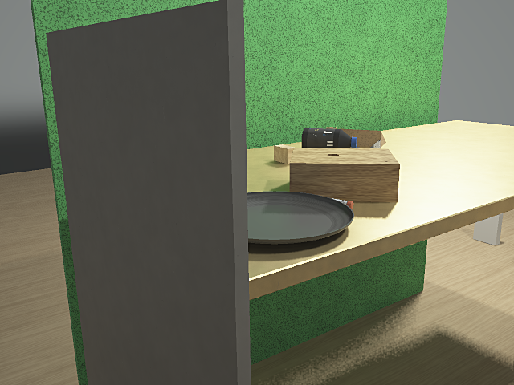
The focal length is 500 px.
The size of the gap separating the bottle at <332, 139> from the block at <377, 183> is 0.27 m.
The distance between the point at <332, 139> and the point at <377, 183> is 0.44 m.
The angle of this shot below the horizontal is 15°.
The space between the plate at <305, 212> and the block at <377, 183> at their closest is 0.01 m.
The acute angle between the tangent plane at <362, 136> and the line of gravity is 0°.
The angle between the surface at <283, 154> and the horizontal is 90°.
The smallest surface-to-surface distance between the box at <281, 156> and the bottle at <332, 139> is 0.08 m.
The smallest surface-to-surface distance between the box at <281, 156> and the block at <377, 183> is 0.16 m.
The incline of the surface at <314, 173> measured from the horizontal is 90°.
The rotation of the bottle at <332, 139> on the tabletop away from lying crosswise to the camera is 19°.
